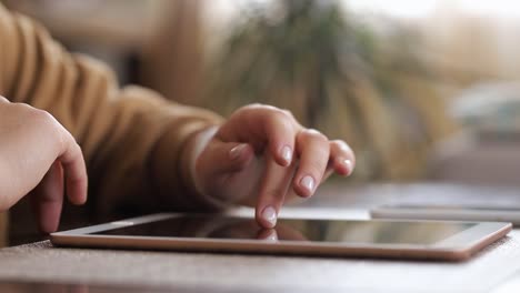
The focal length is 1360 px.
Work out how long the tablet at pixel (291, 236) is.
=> roughly 23.5 centimeters
